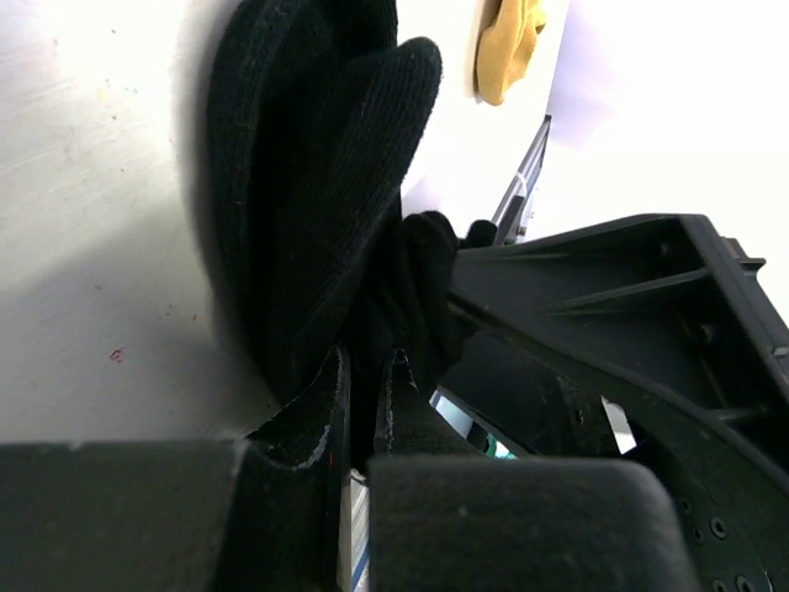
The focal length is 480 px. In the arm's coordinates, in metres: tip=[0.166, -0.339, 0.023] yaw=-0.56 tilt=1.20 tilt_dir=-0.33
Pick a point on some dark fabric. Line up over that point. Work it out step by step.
Dark fabric: at (318, 105)
Where the gripper would land: (373, 356)
Offset right in the picture ≈ -0.009 m
Offset up in the picture ≈ 0.077 m
Picture right, in the arm's axes = (cos(yaw), sin(yaw)) = (cos(-0.56), sin(-0.56)) = (0.847, -0.531)
Picture up, in the arm's axes = (-sin(yaw), cos(yaw)) = (0.531, 0.847)
Move = offset right × picture right + offset up × picture up = -0.009 × (0.847, -0.531) + 0.077 × (0.531, 0.847) = (0.033, 0.070) m
Target = tip + move = (0.166, -0.339) + (0.033, 0.070) = (0.199, -0.269) m
Distance to move = √(0.033² + 0.070²) = 0.077 m
Lined up to begin with (within 0.02 m)? 0.077 ≥ 0.02, so no
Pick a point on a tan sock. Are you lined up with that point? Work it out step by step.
Tan sock: at (508, 42)
Where the gripper would land: (373, 356)
Offset right in the picture ≈ 0.149 m
Offset up in the picture ≈ 0.064 m
Picture right, in the arm's axes = (cos(yaw), sin(yaw)) = (cos(-0.56), sin(-0.56)) = (0.847, -0.531)
Picture up, in the arm's axes = (-sin(yaw), cos(yaw)) = (0.531, 0.847)
Move = offset right × picture right + offset up × picture up = 0.149 × (0.847, -0.531) + 0.064 × (0.531, 0.847) = (0.160, -0.025) m
Target = tip + move = (0.166, -0.339) + (0.160, -0.025) = (0.326, -0.364) m
Distance to move = √(0.160² + (-0.025)²) = 0.162 m
Lined up (within 0.02 m)? 0.162 ≥ 0.02, so no
